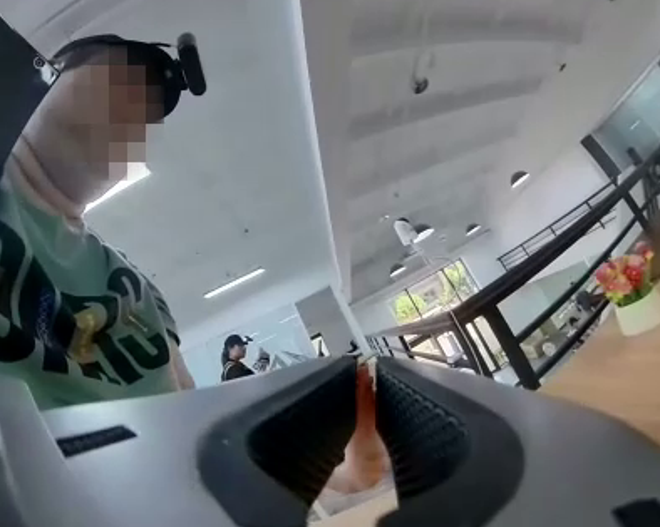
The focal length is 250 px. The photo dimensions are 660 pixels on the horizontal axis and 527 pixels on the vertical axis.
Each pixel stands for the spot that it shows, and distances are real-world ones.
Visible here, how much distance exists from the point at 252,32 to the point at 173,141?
58.78 inches

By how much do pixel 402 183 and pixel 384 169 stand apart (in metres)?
0.838

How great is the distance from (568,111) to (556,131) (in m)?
0.642

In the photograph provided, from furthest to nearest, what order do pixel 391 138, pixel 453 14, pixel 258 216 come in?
pixel 258 216, pixel 391 138, pixel 453 14

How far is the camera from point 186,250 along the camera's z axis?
179.28 inches

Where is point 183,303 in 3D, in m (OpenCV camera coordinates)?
(-3.666, 1.032, 6.035)

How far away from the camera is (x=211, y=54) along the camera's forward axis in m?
1.813

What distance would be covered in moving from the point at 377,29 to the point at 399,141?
2.044m

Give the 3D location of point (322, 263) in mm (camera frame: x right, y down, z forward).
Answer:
(-180, 3, 5957)

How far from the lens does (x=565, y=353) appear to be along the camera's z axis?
771 mm

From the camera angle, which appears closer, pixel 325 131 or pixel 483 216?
pixel 325 131

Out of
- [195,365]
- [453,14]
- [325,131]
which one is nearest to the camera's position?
[325,131]

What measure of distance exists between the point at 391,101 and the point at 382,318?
6457 mm

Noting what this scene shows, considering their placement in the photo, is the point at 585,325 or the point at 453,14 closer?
the point at 585,325

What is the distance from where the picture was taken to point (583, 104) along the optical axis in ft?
11.544

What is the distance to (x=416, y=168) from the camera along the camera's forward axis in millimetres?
4790

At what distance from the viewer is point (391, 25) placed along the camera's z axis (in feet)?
6.694

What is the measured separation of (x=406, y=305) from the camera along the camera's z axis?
315.14 inches

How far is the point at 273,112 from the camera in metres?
2.739

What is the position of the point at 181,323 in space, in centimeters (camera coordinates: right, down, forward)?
(-372.1, 153.1, 600.7)

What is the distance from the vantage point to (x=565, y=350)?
77.0cm

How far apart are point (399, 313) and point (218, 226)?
5.995m
